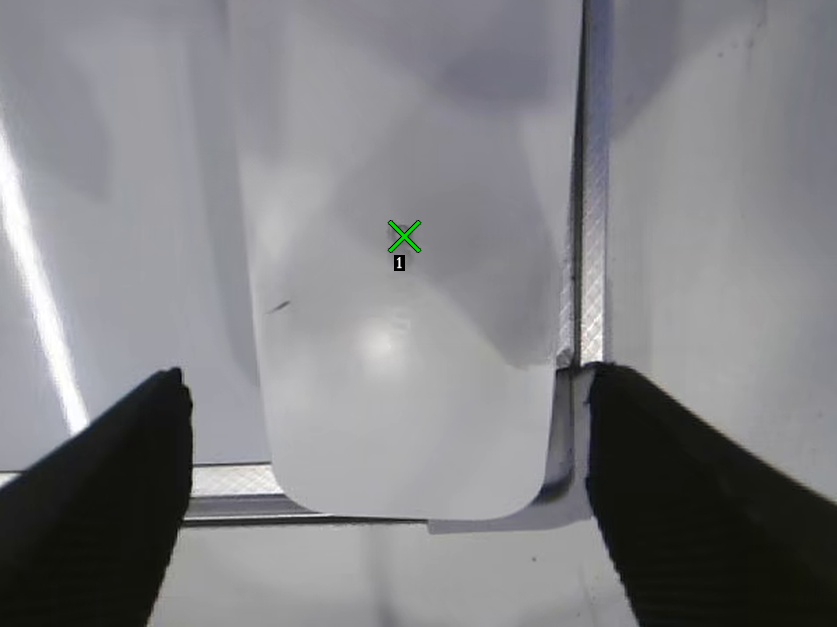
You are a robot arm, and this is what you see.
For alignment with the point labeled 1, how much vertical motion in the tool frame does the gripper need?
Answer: 22 mm up
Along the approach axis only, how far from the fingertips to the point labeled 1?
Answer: ~28 mm
